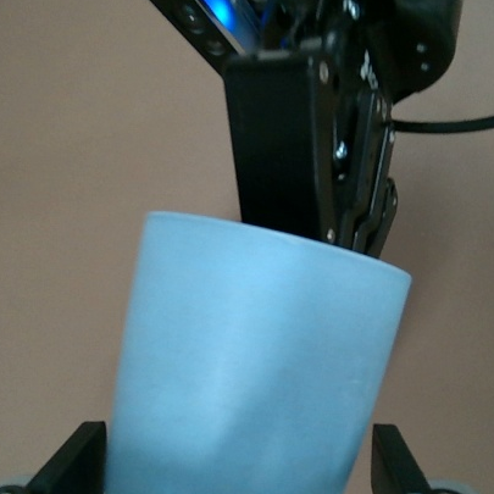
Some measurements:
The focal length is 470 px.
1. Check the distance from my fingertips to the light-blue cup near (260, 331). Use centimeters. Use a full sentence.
The gap between the jaw tips and the light-blue cup near (260, 331) is about 6.8 cm.
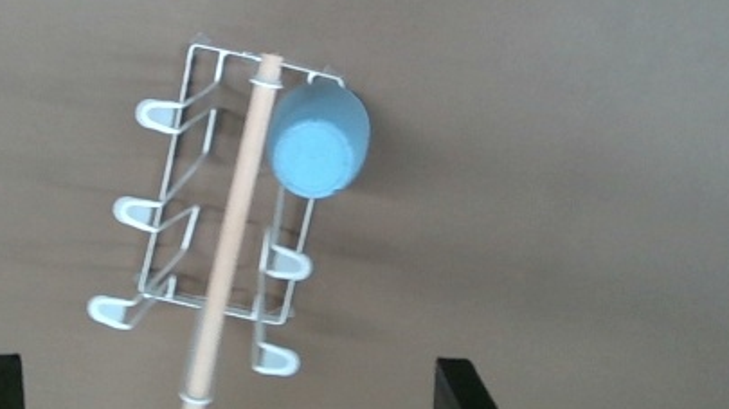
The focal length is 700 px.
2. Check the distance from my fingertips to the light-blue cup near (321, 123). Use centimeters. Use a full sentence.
The gap between the jaw tips and the light-blue cup near (321, 123) is about 29.3 cm.
